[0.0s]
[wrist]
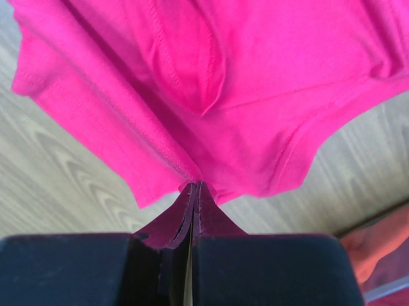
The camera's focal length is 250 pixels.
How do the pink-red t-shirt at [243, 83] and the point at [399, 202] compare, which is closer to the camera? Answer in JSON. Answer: {"estimate": "pink-red t-shirt at [243, 83]"}
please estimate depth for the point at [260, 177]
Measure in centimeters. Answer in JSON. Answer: {"estimate_cm": 23.0}
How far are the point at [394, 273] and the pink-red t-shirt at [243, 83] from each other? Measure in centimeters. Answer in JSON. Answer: {"estimate_cm": 22.7}
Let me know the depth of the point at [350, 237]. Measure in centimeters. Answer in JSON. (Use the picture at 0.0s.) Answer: {"estimate_cm": 25.4}
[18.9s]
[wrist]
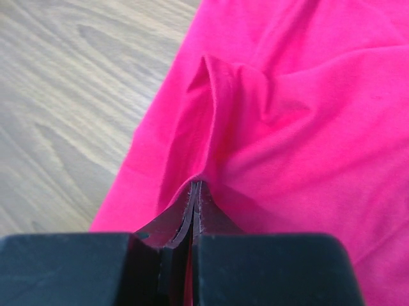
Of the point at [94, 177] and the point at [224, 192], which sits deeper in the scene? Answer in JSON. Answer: {"estimate": "point at [94, 177]"}
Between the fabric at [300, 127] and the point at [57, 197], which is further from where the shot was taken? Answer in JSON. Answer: {"estimate": "point at [57, 197]"}
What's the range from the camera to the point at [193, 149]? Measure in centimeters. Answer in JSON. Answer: {"estimate_cm": 16.3}
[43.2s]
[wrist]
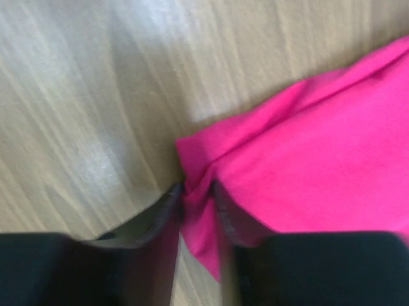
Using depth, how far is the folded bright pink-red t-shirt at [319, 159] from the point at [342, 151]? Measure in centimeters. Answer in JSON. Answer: {"estimate_cm": 1.5}
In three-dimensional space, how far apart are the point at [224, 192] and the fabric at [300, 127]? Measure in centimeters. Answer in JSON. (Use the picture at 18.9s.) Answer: {"estimate_cm": 5.9}
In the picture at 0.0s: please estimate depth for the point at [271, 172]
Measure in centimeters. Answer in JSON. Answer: {"estimate_cm": 22.8}
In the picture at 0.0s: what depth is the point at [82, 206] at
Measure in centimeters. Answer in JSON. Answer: {"estimate_cm": 25.6}
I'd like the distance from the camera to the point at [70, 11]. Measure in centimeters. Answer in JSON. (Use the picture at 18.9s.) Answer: {"estimate_cm": 21.8}
